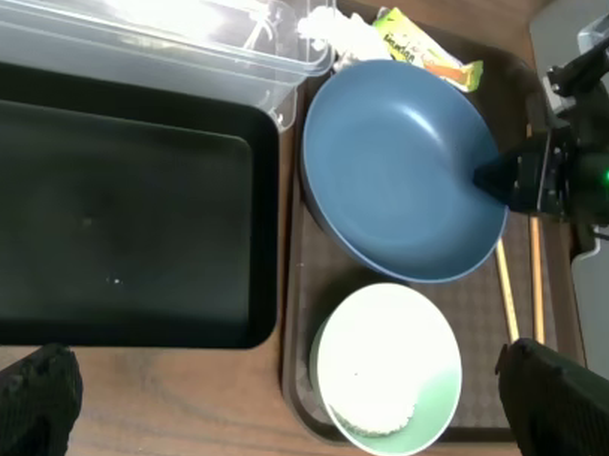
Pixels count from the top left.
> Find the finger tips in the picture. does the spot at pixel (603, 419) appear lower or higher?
Lower.
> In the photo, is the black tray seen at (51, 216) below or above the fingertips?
Above.
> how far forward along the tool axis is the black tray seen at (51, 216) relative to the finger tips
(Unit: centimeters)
23.5 centimeters.
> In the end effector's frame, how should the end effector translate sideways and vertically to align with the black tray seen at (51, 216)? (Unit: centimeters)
16.9 centimeters to the left and 9.5 centimeters down.
